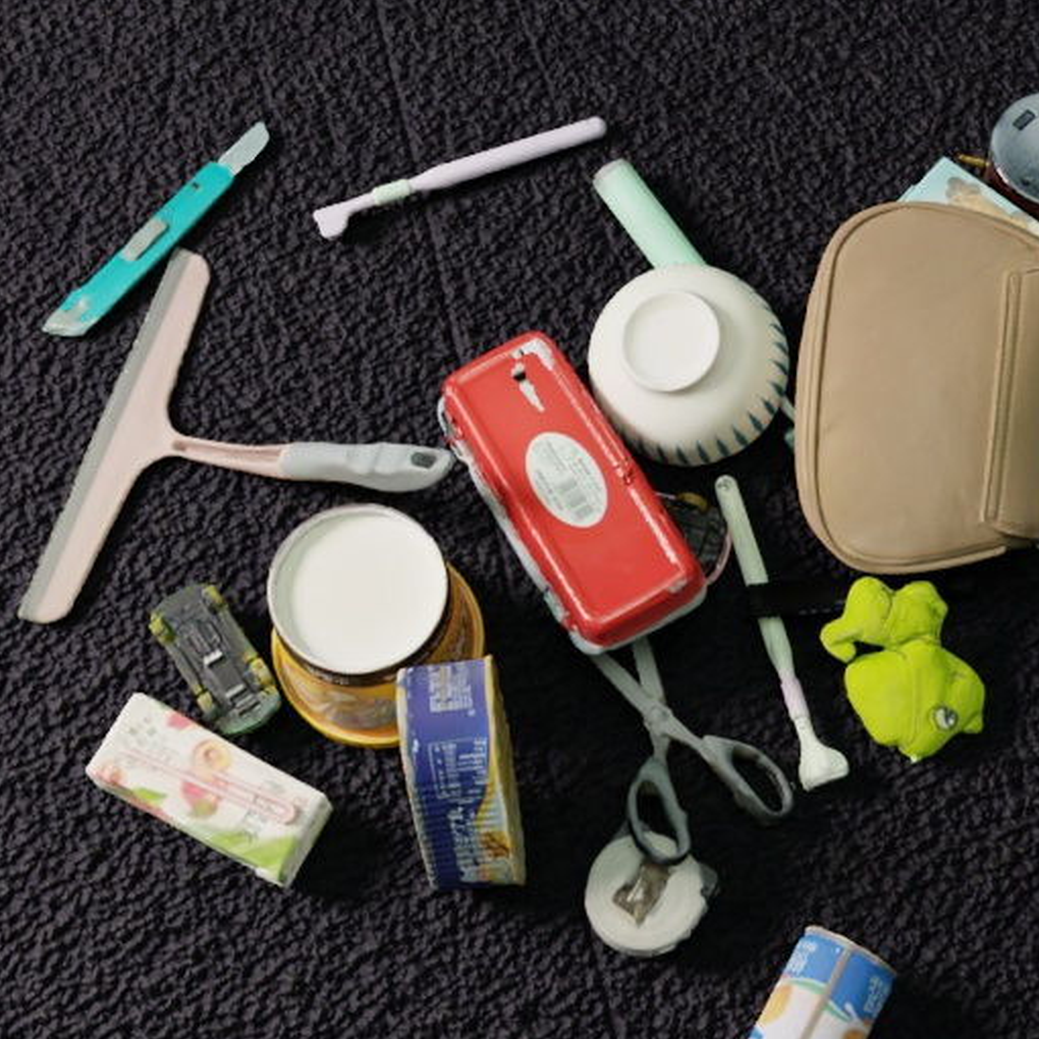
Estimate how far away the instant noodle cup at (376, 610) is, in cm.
100.6
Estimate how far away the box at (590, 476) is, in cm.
104.5
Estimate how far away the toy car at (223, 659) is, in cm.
103.7
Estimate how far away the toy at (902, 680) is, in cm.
103.3
